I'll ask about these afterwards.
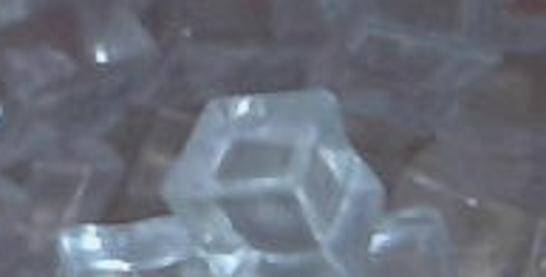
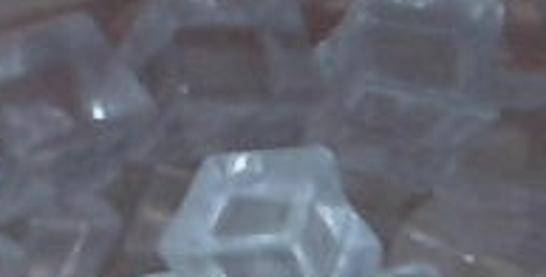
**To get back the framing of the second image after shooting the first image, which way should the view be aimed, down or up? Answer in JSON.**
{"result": "up"}

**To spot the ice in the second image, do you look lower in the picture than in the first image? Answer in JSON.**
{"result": "yes"}

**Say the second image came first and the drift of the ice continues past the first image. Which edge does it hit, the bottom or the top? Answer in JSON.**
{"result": "the top"}

